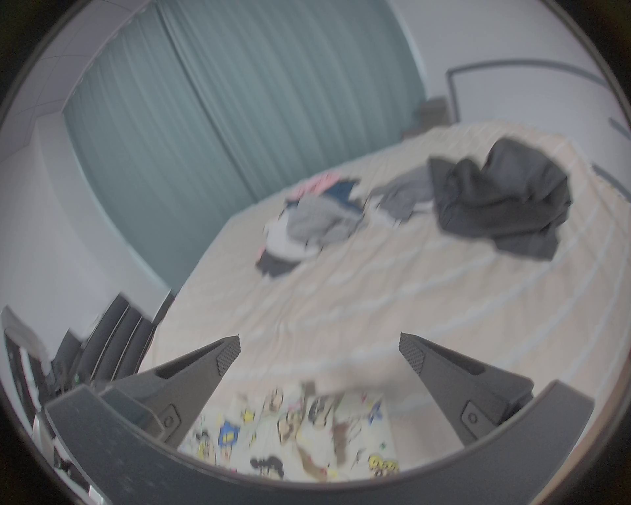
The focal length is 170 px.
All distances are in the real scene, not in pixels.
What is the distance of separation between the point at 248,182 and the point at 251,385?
1.381 metres

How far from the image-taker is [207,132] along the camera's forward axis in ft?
3.311

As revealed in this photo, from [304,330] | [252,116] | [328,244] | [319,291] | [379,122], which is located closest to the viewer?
[304,330]

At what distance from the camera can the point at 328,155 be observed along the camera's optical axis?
126.3cm

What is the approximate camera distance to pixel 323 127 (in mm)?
1129

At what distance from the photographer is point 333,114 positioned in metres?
1.075

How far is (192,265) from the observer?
5.490ft

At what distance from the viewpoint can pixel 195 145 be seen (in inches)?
41.23

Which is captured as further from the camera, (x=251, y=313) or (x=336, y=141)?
(x=336, y=141)

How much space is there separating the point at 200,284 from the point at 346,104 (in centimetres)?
151.1

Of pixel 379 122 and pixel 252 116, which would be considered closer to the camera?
pixel 252 116

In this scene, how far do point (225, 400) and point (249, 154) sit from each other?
1.441 metres

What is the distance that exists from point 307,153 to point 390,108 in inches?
31.82

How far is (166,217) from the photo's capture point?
4.312ft

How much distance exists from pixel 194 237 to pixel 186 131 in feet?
3.240

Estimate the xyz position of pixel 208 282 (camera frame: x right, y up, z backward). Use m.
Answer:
(-0.413, -0.115, -0.593)

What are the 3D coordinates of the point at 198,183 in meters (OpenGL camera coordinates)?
(-0.997, 0.593, -1.229)

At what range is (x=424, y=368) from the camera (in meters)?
0.068

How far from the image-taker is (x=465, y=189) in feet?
0.757

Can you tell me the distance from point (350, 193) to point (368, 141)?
111.5 centimetres

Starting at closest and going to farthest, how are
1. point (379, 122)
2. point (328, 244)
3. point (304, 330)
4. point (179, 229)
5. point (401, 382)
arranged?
point (401, 382)
point (304, 330)
point (328, 244)
point (379, 122)
point (179, 229)

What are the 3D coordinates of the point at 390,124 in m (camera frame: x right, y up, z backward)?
(0.642, 1.087, -1.158)

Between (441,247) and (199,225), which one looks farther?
(199,225)
